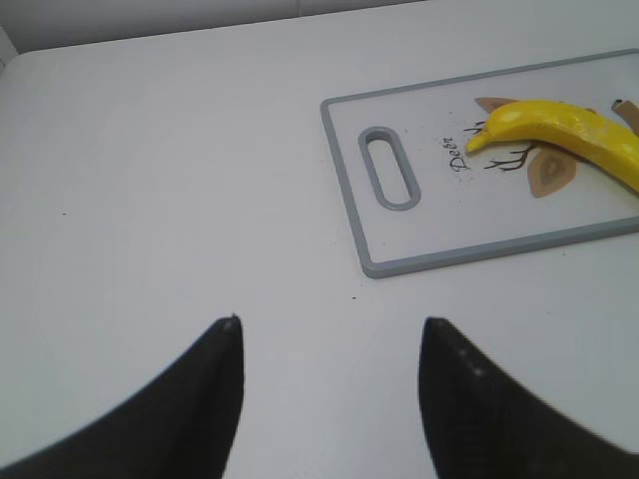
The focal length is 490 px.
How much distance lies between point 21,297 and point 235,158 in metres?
0.221

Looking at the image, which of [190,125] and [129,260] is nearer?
[129,260]

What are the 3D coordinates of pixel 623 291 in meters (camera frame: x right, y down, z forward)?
(0.225, 0.050, 0.370)

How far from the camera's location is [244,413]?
334mm

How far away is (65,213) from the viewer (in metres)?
0.461

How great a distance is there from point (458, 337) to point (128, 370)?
0.316 metres

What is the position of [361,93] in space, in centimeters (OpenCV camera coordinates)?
(4.3, -14.1, 52.5)

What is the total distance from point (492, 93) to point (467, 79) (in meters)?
0.033

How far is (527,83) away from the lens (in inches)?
20.39

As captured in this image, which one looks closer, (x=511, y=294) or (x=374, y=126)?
(x=511, y=294)

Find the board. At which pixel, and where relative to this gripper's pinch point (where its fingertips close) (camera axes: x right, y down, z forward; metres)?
[448,261], offset (0.099, -0.003, 0.272)

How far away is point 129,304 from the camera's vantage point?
394 millimetres

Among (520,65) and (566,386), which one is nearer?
(566,386)

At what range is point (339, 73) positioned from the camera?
56.5 centimetres

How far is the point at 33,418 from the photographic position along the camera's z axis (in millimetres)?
342

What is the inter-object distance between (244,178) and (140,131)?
0.468 ft

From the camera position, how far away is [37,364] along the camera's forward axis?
36.8 centimetres

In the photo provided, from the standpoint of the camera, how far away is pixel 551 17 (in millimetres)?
599
